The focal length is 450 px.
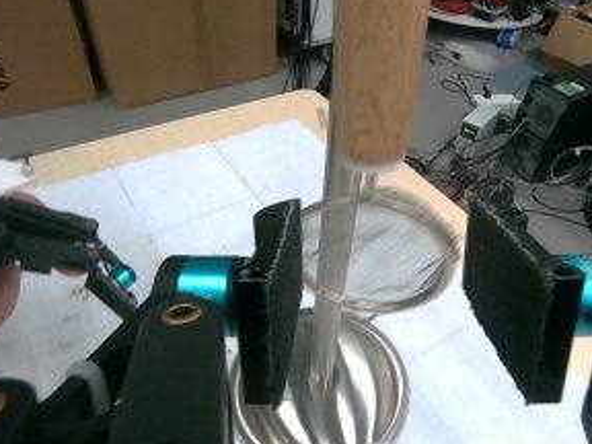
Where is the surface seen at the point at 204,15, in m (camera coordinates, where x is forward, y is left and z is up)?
(1.790, 0.356, 0.814)

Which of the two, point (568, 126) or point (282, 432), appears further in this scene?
point (568, 126)

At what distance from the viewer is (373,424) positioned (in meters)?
0.34

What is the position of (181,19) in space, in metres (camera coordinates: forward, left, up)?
(1.758, 0.434, 0.780)

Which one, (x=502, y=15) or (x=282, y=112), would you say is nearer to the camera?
(x=282, y=112)

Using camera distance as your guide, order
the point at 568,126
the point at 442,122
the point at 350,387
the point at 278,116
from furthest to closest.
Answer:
the point at 442,122, the point at 568,126, the point at 278,116, the point at 350,387

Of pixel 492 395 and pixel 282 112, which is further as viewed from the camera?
pixel 282 112

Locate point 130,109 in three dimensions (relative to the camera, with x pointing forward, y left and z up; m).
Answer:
(1.878, 0.666, 0.455)

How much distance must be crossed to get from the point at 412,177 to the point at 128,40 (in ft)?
4.85

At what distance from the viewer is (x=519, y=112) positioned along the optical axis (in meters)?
1.61

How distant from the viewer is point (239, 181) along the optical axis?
554 mm

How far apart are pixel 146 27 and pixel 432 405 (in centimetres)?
174.2

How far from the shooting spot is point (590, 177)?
156.8cm

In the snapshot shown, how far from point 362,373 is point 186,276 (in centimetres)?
31.7

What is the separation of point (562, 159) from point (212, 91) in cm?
147.1

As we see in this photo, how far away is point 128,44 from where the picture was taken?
1.71m

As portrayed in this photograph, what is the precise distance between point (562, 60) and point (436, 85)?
81.8 cm

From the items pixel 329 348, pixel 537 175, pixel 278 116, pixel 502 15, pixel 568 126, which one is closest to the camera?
pixel 329 348

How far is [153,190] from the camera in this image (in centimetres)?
54.0

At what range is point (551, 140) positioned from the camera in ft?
4.99

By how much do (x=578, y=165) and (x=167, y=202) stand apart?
164.0 cm

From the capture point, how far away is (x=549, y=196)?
1611 millimetres

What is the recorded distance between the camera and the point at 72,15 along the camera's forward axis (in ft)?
5.44
